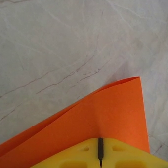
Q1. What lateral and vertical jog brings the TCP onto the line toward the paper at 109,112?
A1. right: 0.2 inches; up: 0.6 inches

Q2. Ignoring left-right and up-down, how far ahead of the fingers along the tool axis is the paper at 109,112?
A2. 0.3 inches

